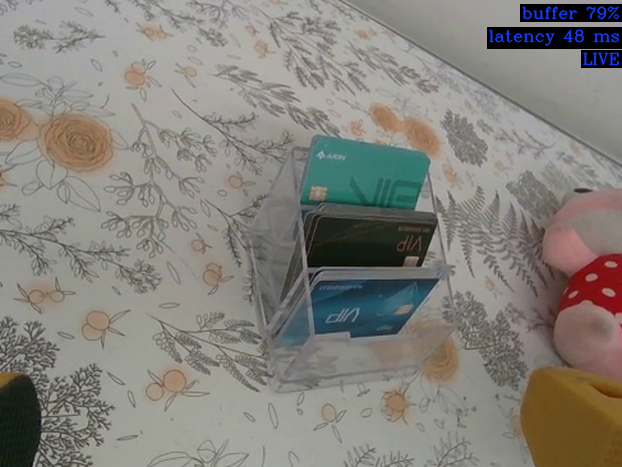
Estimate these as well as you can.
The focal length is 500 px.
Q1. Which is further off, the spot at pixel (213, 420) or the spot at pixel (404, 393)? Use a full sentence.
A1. In this photo, of the spot at pixel (213, 420) and the spot at pixel (404, 393), the more distant one is the spot at pixel (404, 393).

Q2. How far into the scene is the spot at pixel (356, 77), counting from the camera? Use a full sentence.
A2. The spot at pixel (356, 77) appears at a camera distance of 17.4 inches.

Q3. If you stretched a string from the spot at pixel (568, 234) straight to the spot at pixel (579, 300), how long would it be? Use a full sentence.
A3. The 3D distance between the spot at pixel (568, 234) and the spot at pixel (579, 300) comes to 2.3 inches.

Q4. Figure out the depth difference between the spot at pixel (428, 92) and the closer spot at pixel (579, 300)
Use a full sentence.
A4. The additional distance from the camera to the spot at pixel (428, 92), beyond the spot at pixel (579, 300), is 3.8 inches.

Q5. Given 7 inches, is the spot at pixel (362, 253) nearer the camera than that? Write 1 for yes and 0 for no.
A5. 0

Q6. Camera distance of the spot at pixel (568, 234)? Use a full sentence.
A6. The distance between the lens and the spot at pixel (568, 234) is 16.7 inches.

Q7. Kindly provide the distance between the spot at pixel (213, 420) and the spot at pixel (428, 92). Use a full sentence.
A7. distance from the spot at pixel (213, 420) to the spot at pixel (428, 92) is roughly 14.6 inches

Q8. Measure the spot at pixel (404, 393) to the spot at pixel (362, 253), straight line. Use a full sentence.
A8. The actual distance between the spot at pixel (404, 393) and the spot at pixel (362, 253) is close to 3.9 inches.

